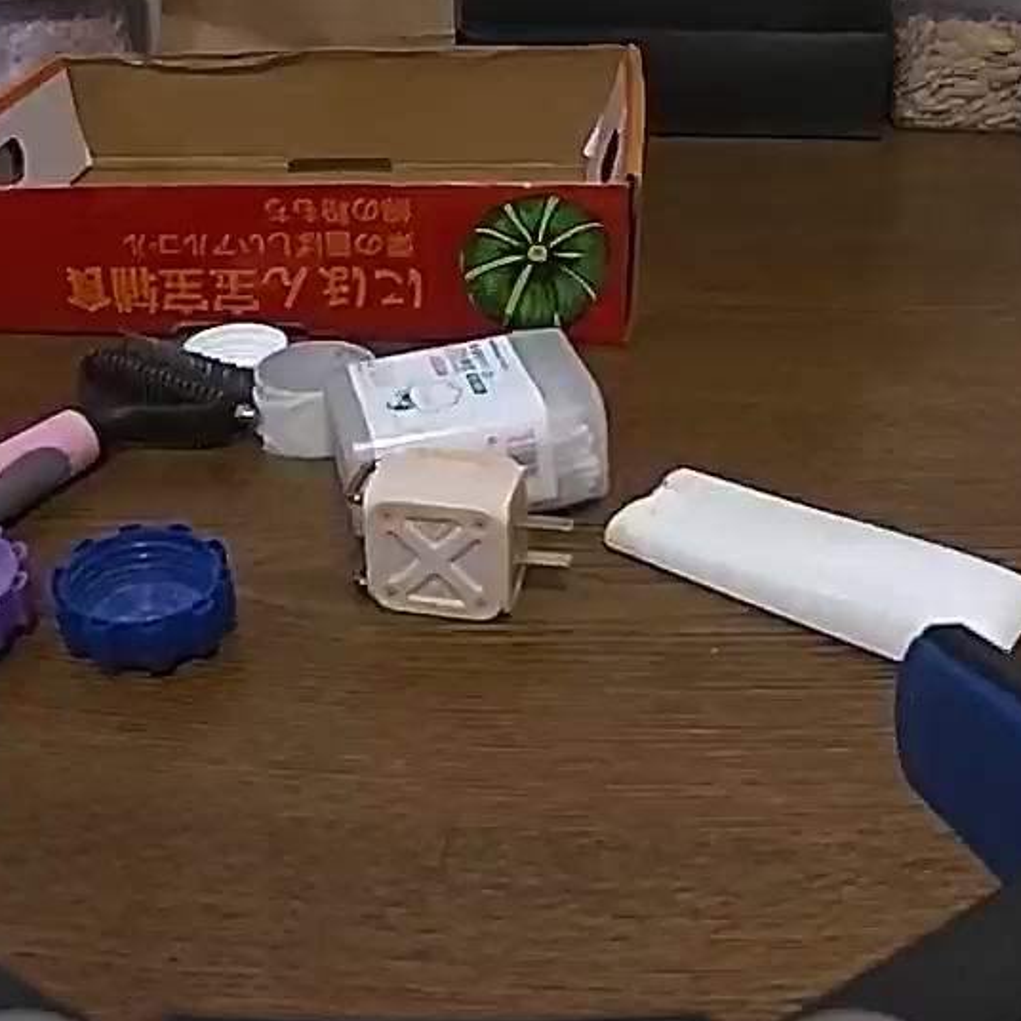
**If a person looks straight into the lens, is the blue cap @ (147,593) on their right side relative to the beige plug cube @ (442,536)?
Options: no | yes**
yes

**After turning this image 90 degrees to the left, is the long white case @ (820,559) in the top or bottom half?
Options: top | bottom**
top

**Moving the center of a region of interest from the blue cap @ (147,593) over to the beige plug cube @ (442,536), is the horizontal move to the right or left?
Options: right | left**
right

